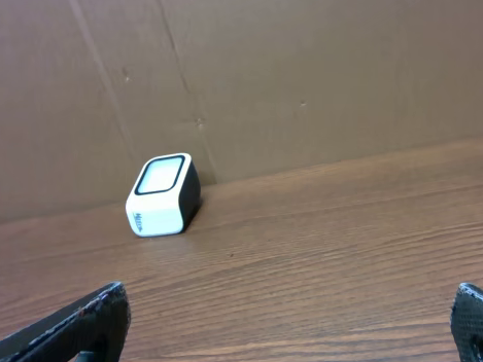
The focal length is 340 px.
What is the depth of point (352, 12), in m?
0.526
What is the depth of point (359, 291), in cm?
33.6
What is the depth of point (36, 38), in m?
0.561
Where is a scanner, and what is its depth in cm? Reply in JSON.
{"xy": [163, 195], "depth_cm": 50.2}
